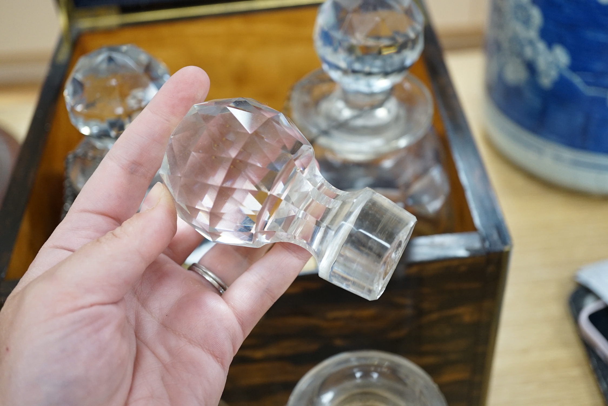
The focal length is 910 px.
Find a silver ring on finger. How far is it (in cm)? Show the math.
Position in the image: (209, 277)
Endpoints: (192, 264), (225, 289)
Apparent span = √((225 - 192)² + (289 - 264)²) = 41 px
True span ≈ 1.6 cm
Distance from the camera = focal length · true span / apparent span = 910 · 1.6 / 41 = 35.5 cm
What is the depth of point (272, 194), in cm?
30.7
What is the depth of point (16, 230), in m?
0.370
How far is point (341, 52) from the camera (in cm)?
37.9
